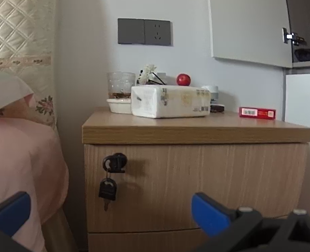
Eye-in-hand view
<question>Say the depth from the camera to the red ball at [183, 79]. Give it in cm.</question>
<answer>52.8 cm</answer>
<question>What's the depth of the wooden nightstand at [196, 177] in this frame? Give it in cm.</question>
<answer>37.6 cm</answer>
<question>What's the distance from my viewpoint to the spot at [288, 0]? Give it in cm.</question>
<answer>83.0 cm</answer>
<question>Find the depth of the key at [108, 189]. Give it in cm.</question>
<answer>33.5 cm</answer>
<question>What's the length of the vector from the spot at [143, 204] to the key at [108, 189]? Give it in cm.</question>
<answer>6.6 cm</answer>
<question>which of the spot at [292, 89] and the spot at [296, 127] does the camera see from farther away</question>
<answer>The spot at [292, 89]</answer>
